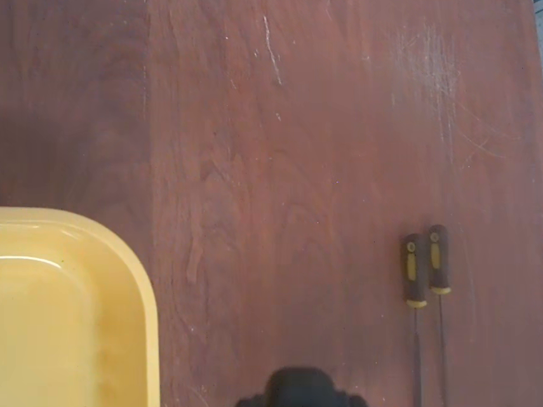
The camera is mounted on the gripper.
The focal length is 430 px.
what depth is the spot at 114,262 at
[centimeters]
It's about 21.1 centimeters away.

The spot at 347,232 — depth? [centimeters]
About 36.7 centimeters.

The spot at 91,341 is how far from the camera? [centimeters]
It's roughly 25.1 centimeters from the lens.

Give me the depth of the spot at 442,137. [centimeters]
I'd say 45.9 centimeters.

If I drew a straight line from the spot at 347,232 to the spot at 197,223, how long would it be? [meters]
It comes to 0.137 meters.

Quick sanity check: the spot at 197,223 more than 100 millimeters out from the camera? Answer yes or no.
Yes.

